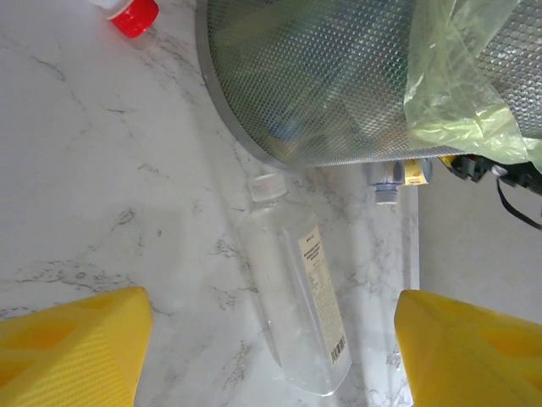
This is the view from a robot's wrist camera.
**The white label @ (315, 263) is on the left or the right of the end effector? Reply in plain English.**
Looks like right.

**how far left or right do the fingers have to go to be in line with the long bottle @ (279, 232)
Reply in plain English.**
0.004 metres to the right to line up with the long bottle @ (279, 232).

